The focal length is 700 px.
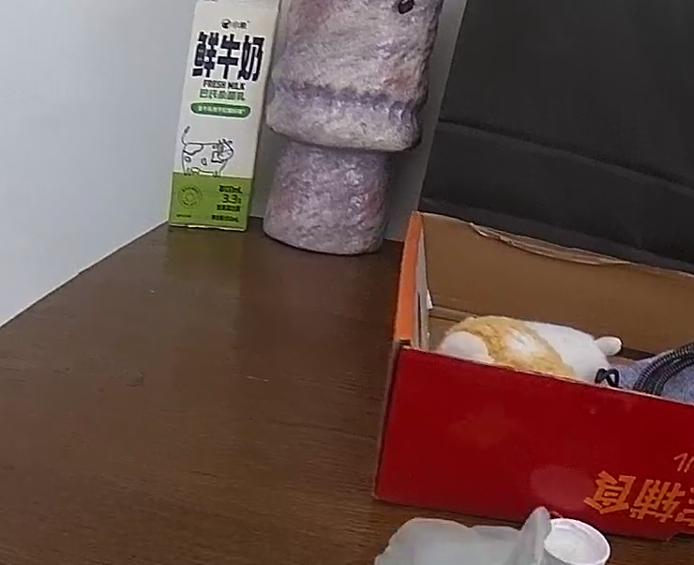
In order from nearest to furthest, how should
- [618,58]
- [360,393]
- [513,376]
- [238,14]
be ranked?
[513,376] < [360,393] < [618,58] < [238,14]

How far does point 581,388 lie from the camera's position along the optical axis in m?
0.244

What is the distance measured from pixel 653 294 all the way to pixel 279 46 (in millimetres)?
373

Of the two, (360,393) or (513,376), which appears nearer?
(513,376)

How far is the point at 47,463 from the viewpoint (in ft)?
0.894

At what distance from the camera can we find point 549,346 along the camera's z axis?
1.064ft

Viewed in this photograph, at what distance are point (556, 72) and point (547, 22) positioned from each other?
0.137 feet

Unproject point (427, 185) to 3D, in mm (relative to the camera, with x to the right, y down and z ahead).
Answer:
(63, -80, 565)

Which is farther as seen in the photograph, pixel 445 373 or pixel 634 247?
pixel 634 247

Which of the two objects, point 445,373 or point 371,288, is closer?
point 445,373

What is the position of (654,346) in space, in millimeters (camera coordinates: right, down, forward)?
(220, 42, 470)

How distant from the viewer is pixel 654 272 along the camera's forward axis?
453 millimetres

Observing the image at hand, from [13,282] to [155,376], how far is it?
0.543m

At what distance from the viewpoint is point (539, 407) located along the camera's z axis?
250 mm

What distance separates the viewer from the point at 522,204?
55.5cm

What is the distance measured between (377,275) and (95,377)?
0.886 ft

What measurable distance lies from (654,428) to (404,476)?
0.101 metres

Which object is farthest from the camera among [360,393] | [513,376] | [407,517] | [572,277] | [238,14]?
[238,14]

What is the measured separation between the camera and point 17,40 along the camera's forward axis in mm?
708

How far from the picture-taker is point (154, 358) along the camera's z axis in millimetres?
376

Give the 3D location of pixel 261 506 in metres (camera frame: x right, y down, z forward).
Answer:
(-0.035, 0.087, 0.266)

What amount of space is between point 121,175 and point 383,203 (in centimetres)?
30.5

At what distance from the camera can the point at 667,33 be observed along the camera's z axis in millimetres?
495
